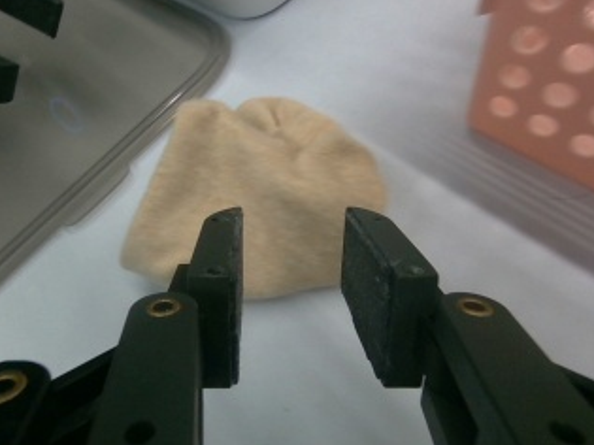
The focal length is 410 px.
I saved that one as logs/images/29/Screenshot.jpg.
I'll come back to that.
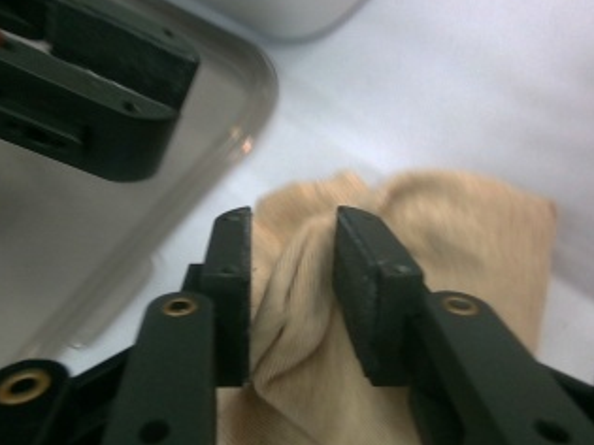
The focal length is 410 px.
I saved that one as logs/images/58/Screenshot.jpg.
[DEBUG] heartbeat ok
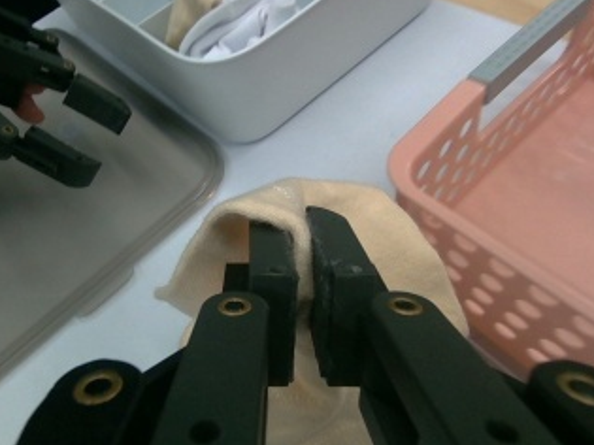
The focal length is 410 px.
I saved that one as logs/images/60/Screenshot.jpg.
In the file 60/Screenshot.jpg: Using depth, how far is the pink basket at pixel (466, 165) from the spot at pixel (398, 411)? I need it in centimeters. 17.1
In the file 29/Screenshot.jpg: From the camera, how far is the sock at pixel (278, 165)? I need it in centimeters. 14.1
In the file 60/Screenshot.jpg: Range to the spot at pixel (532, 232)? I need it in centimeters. 23.1
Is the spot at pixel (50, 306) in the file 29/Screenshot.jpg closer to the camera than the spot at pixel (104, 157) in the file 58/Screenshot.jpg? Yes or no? No.
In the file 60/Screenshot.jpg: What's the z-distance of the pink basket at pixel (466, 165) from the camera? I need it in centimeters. 21.4
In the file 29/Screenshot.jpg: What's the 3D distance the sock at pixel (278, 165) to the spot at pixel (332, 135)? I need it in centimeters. 3.0
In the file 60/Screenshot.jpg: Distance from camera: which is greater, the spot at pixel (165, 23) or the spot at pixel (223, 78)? spot at pixel (165, 23)
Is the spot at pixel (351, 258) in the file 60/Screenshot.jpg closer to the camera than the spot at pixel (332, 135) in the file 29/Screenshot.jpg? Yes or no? Yes.
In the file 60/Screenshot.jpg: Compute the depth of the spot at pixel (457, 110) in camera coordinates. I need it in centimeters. 17.6
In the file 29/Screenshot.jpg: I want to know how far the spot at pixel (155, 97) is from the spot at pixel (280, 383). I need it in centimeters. 16.4
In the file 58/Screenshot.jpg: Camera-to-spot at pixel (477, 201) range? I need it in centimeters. 9.6
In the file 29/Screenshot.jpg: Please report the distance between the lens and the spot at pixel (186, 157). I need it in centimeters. 13.9
